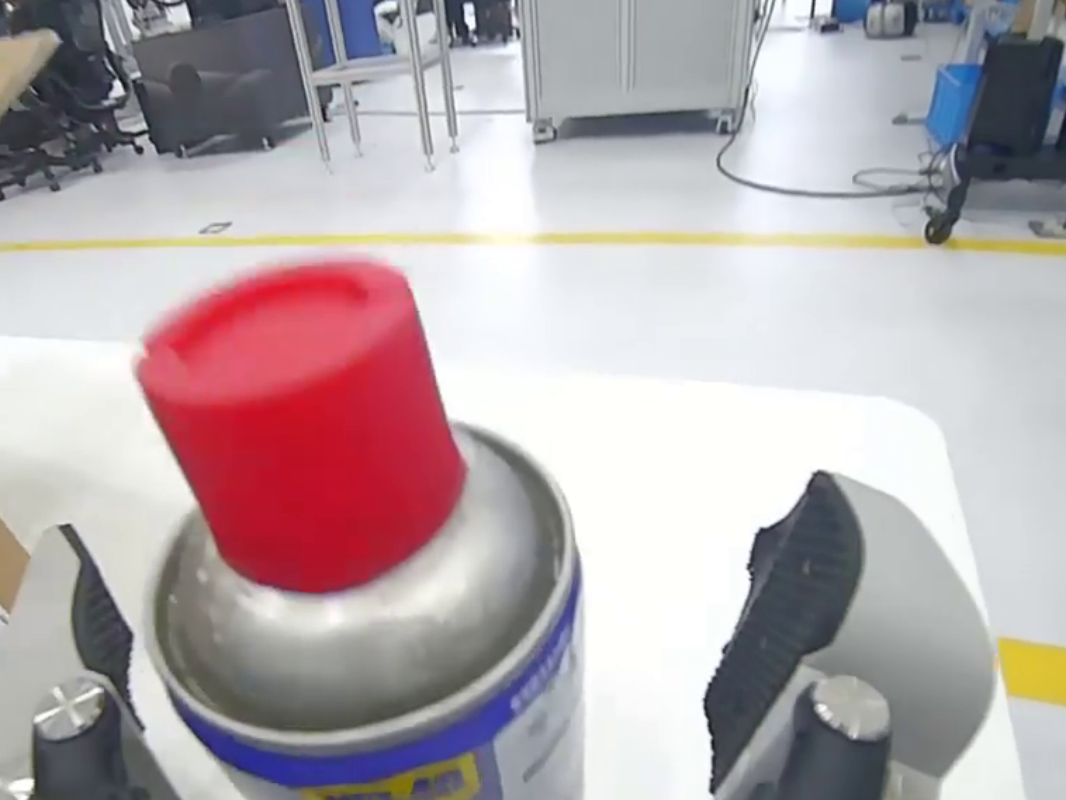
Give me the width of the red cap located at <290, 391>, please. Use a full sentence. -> The true width of the red cap located at <290, 391> is 3.1cm.
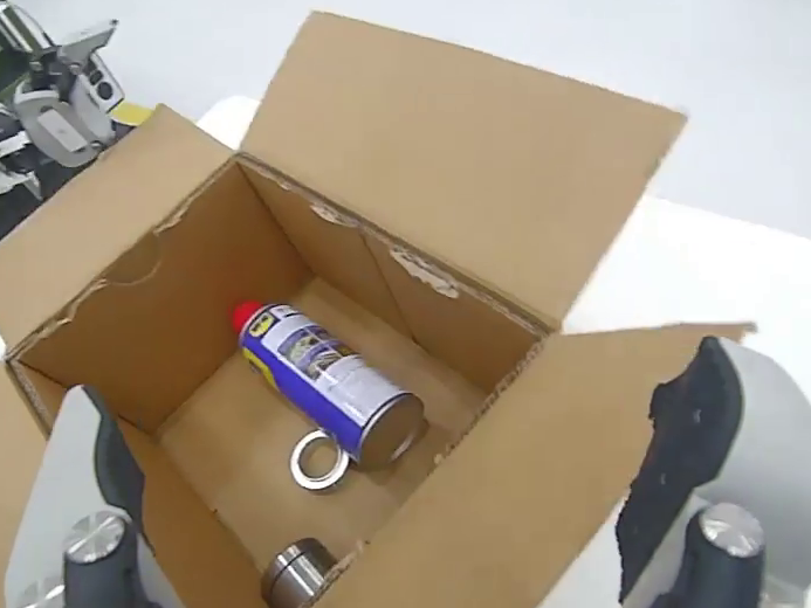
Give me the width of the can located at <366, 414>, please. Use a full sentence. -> The true width of the can located at <366, 414> is 5.9cm.
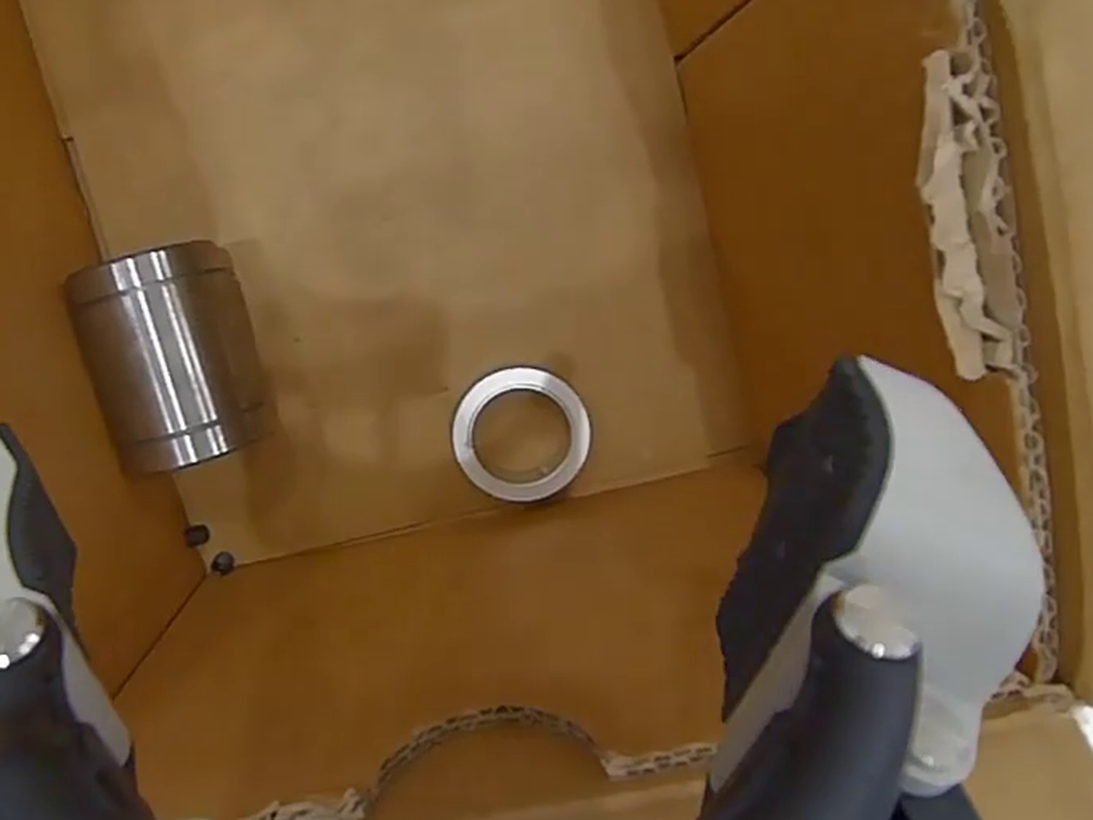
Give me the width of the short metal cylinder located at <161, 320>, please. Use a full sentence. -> The true width of the short metal cylinder located at <161, 320> is 5.3cm.
